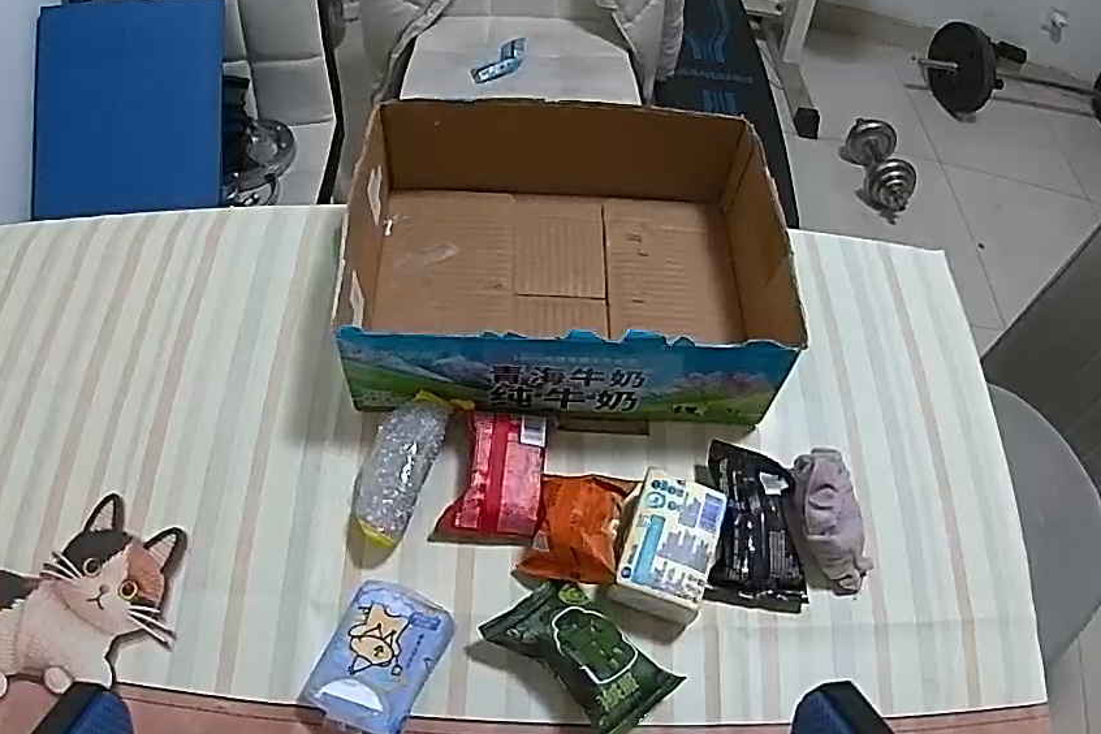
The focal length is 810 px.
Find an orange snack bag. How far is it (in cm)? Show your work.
Position in the image: (582, 505)
Opposite edges: (563, 579), (590, 475)
Size in pixels = sqrt((590 - 563)**2 + (579 - 475)**2) = 107 px
Actual size ~ 6.9 cm
Distance from the camera = focal length * actual size / size in pixels = 810 * 6.9 / 107 = 52.2 cm
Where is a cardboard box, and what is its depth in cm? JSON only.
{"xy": [568, 259], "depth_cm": 64.3}
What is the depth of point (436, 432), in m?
0.552
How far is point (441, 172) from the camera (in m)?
0.654
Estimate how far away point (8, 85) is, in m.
0.843
